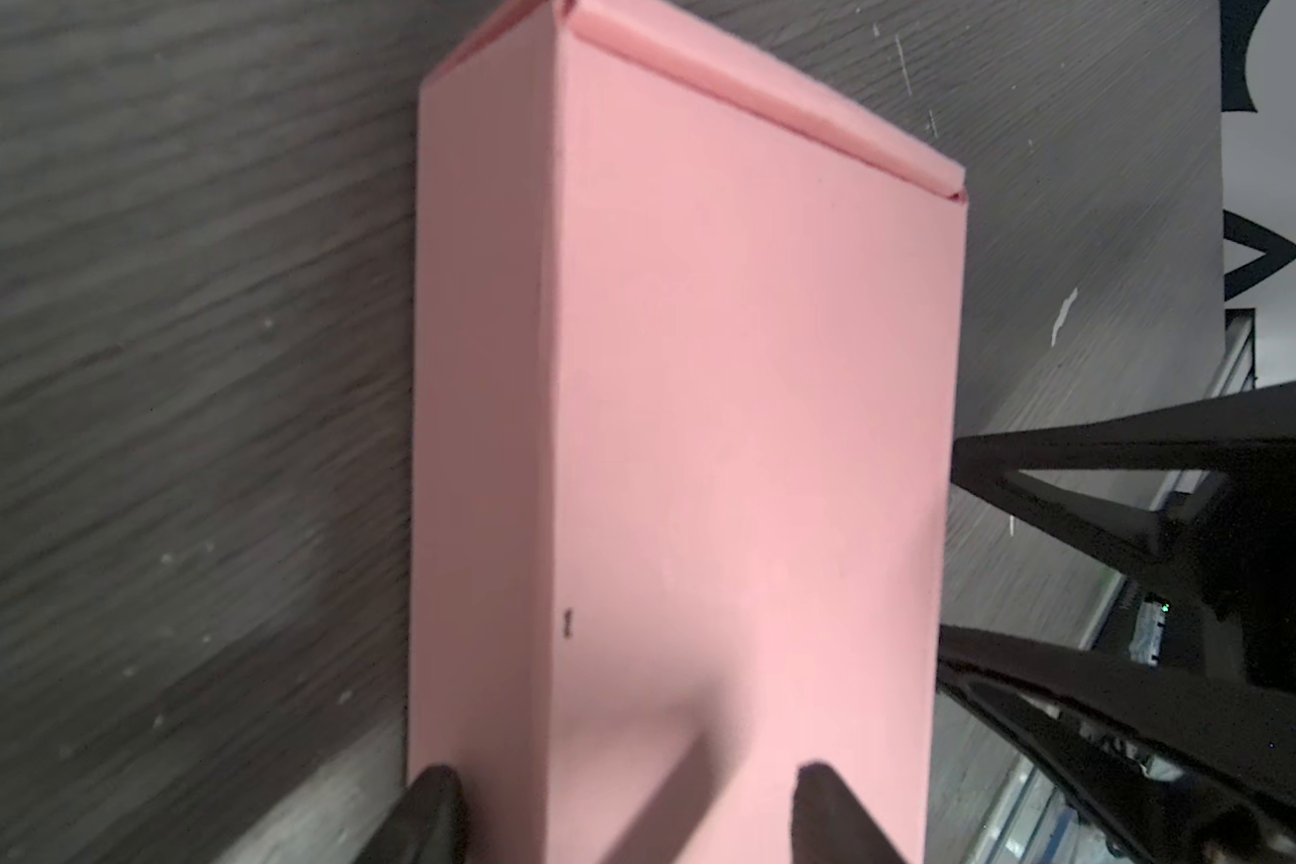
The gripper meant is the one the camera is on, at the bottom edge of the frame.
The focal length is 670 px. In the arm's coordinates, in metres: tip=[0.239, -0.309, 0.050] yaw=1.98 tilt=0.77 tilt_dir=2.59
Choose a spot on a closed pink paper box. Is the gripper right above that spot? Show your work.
Closed pink paper box: at (677, 479)
Spot straight below the gripper: (617, 813)
Error right in the picture ≈ 0.006 m
Error up in the picture ≈ 0.044 m
Picture right, in the arm's axes = (cos(yaw), sin(yaw)) = (cos(1.98), sin(1.98)) = (-0.398, 0.917)
Picture up, in the arm's axes = (-sin(yaw), cos(yaw)) = (-0.917, -0.398)
Move = error right × picture right + error up × picture up = 0.006 × (-0.398, 0.917) + 0.044 × (-0.917, -0.398) = (-0.043, -0.012) m
Goal = tip + move = (0.239, -0.309) + (-0.043, -0.012) = (0.196, -0.321) m
Distance to move = √((-0.043)² + (-0.012)²) = 0.045 m
Lined up (within 0.02 m)? 0.045 ≥ 0.02, so no
